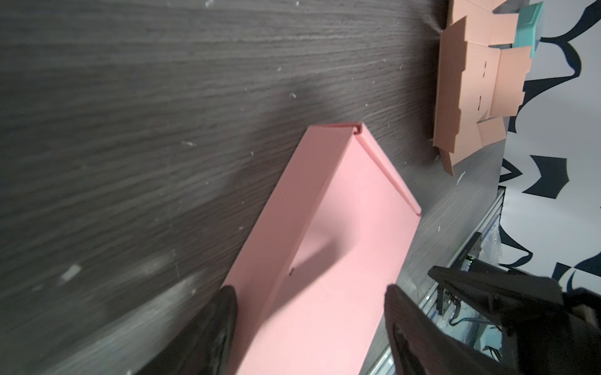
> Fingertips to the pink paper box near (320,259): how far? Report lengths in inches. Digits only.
0.7
